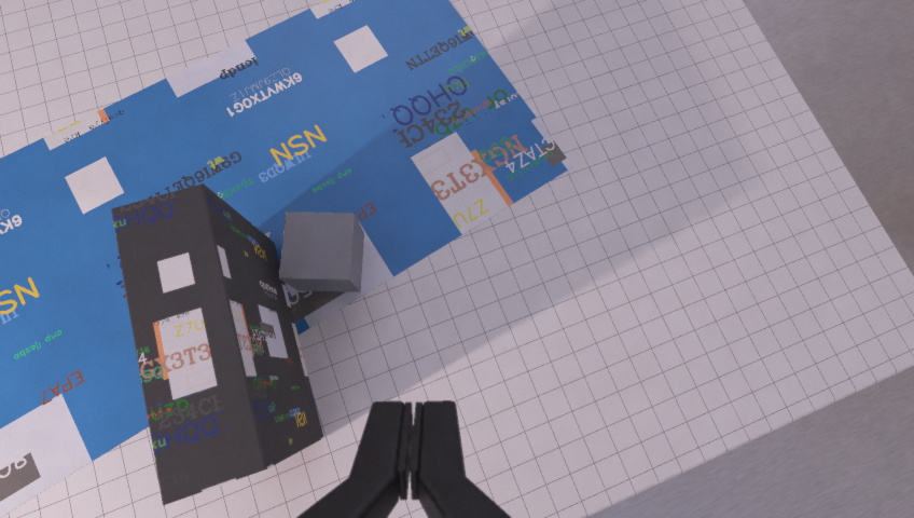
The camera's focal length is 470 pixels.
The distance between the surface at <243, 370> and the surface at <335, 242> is 9.6cm.
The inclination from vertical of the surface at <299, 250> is 90°.
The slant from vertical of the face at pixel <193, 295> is 90°.
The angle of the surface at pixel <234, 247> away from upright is 0°.
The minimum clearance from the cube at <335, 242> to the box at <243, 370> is 0.7cm.
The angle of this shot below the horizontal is 76°.
